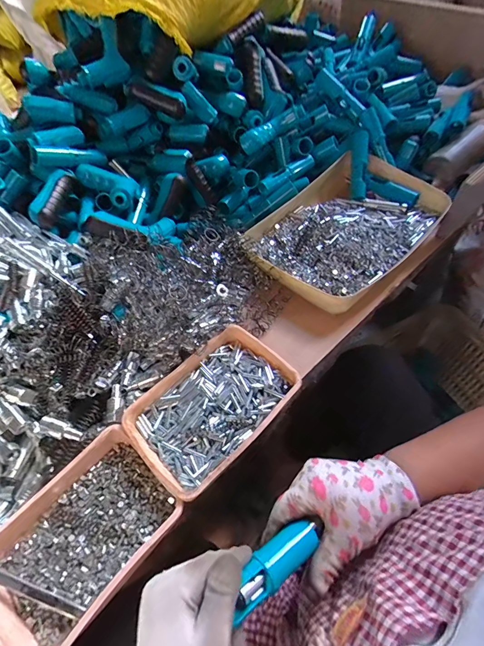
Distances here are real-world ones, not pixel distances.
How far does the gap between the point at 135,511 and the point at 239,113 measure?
681 millimetres

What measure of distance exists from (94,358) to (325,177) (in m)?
0.546

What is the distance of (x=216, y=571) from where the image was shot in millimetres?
247

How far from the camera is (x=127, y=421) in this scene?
414 millimetres

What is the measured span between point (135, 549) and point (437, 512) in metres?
0.309

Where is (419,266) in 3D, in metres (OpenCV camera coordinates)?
(0.311, -0.099, 0.589)

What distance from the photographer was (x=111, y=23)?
56.3 centimetres

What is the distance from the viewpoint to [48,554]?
37.2 centimetres

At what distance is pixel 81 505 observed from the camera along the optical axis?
1.307 feet

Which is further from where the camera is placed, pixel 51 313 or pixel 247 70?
pixel 247 70

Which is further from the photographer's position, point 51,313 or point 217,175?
point 217,175

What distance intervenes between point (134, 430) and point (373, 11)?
0.976 metres

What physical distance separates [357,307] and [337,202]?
0.805ft

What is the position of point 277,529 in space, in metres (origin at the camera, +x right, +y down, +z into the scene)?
(0.033, 0.193, 0.313)

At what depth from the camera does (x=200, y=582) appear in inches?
9.80

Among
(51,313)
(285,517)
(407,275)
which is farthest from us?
(407,275)

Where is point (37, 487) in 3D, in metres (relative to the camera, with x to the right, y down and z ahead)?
(-0.238, 0.192, 0.390)

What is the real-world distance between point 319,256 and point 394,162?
284 mm

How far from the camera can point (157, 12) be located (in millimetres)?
535

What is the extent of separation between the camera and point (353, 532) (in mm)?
291

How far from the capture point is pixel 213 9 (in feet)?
1.986

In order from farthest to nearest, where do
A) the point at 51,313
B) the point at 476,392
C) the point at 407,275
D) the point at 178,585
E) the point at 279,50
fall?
the point at 476,392, the point at 279,50, the point at 407,275, the point at 51,313, the point at 178,585

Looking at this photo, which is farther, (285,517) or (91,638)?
(91,638)
